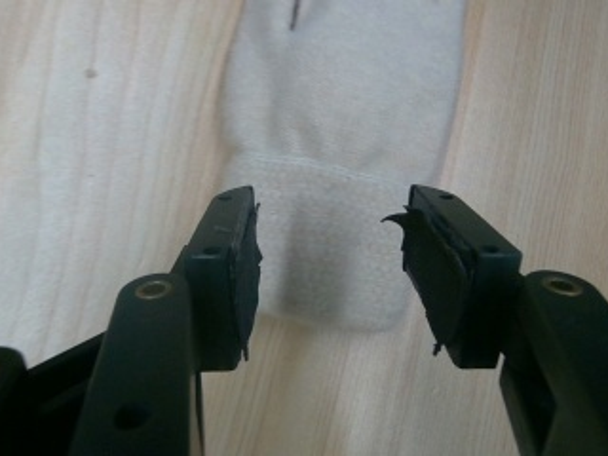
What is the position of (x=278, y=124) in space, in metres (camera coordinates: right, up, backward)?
(-0.009, 0.036, -0.143)

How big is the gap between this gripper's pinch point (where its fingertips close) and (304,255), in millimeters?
32

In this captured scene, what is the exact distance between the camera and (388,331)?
6.31 inches

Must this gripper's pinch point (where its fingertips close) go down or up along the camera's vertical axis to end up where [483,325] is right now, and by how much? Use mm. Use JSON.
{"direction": "down", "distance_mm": 24}

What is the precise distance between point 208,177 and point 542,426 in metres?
0.13

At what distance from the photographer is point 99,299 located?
0.15m

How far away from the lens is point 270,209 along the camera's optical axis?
13.9 centimetres

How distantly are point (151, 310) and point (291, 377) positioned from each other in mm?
97

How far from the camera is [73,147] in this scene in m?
0.15

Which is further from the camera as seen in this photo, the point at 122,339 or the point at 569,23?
the point at 569,23

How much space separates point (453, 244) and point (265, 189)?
0.07 m

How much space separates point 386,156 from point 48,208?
0.12 m

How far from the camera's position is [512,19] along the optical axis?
188mm

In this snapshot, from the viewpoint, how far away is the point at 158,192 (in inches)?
6.17

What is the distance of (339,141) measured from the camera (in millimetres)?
140

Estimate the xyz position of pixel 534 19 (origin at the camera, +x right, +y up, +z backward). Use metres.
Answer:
(0.107, 0.097, -0.190)

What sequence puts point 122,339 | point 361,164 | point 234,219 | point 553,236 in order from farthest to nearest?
point 553,236 > point 361,164 > point 234,219 > point 122,339

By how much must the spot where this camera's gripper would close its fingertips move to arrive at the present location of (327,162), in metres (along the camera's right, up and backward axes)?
(0.003, 0.018, -0.032)

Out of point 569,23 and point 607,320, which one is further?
point 569,23

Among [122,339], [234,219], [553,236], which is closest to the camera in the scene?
[122,339]

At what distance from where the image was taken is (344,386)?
155mm

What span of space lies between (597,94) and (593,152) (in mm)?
29

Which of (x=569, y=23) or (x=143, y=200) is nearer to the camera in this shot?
(x=143, y=200)

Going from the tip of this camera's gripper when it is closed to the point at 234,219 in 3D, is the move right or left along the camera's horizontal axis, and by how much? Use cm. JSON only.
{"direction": "left", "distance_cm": 2.0}

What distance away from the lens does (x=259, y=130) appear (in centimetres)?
14.5

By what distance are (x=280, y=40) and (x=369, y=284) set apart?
0.307 ft

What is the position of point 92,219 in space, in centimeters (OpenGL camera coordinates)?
(-7.8, 0.3, -15.2)
